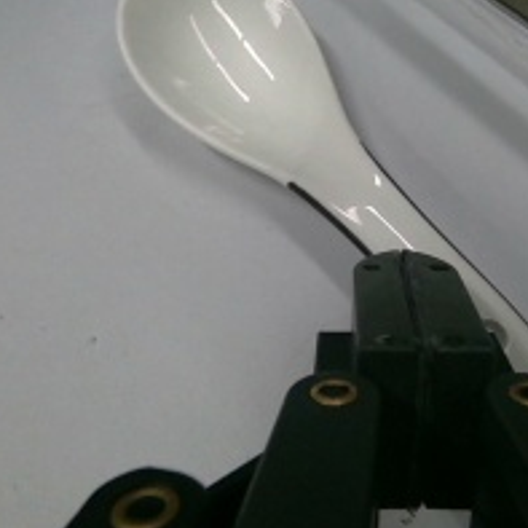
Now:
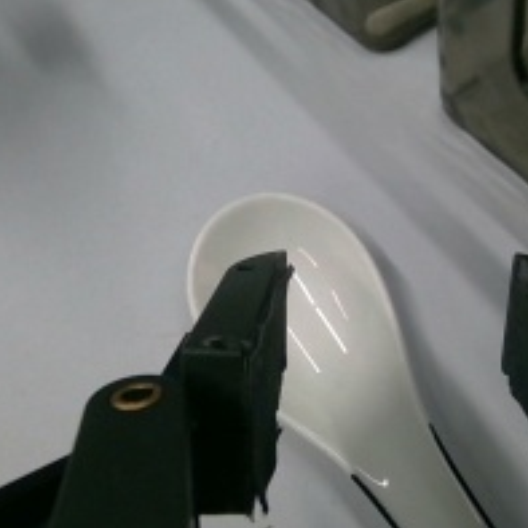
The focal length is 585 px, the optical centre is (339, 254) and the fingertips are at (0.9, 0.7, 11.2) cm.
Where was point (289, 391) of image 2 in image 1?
[213, 115]
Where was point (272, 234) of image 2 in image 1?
out of view
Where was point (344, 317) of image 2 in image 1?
[273, 51]
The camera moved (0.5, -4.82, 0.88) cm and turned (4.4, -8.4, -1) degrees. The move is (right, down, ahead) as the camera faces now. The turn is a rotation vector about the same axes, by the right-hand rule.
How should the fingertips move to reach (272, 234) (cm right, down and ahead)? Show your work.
Match in image 1: out of view, so can't triangulate
Estimated depth ≈ 14.8 cm
Right of the camera = (x − centre x) × depth / focal length = (272 − 339) × 14.8 / 585 = -1.7 cm
Down from the camera = (y − centre y) × depth / focal length = (234 − 254) × 14.8 / 585 = -0.5 cm
From the fingertips = (right, down, depth) − fingertips = (-1.7, -0.5, 14.8) − (0.9, 0.7, 11.2) = (-2.6, -1.2, 3.6) cm
Between the fingers? no
